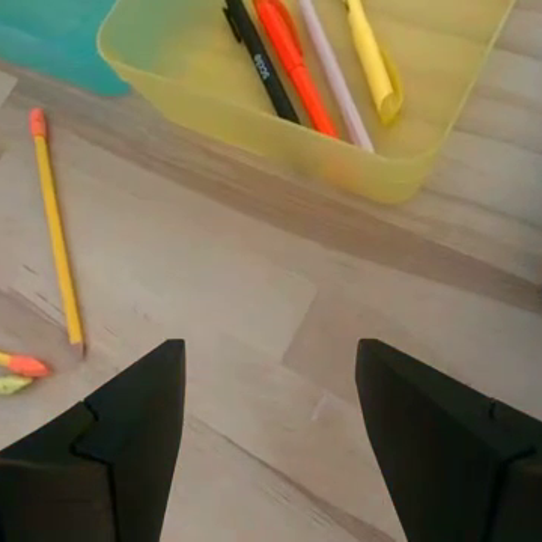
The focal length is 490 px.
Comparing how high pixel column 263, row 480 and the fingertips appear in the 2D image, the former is lower.
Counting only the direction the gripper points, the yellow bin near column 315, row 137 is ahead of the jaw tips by 12.2 centimetres.
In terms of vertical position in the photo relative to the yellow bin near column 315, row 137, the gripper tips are further down.
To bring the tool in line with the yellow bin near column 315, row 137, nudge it right.
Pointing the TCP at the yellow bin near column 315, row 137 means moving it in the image up.
